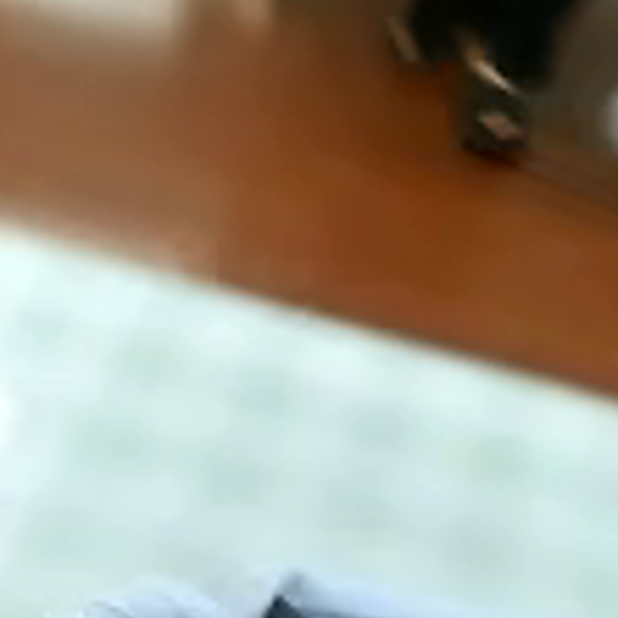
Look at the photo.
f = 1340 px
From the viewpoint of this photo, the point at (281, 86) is 106 cm away.
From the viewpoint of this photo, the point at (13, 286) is 84 cm away.
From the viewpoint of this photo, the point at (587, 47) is 117 cm away.
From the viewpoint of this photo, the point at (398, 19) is 113 cm away.
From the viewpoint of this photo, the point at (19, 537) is 70 cm away.
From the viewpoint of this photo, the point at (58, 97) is 100 cm away.
